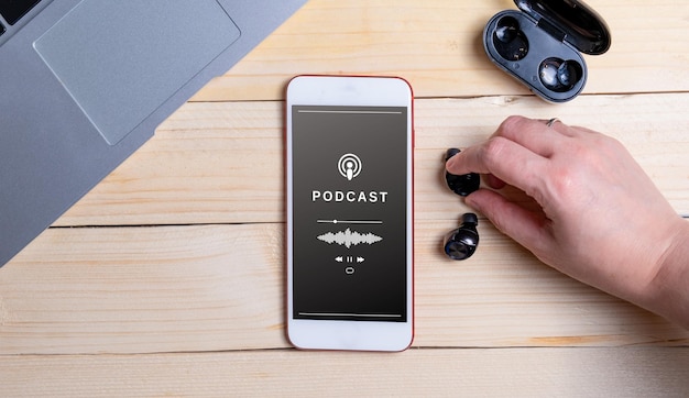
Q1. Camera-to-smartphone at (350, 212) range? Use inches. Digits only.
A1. 26.0

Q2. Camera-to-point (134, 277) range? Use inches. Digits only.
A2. 26.3

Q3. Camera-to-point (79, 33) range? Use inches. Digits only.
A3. 25.0

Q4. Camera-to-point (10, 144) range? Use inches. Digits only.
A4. 25.0

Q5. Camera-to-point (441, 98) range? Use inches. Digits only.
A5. 25.9

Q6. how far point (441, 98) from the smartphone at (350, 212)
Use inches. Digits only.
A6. 3.3

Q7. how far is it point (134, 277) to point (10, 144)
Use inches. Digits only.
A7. 4.1

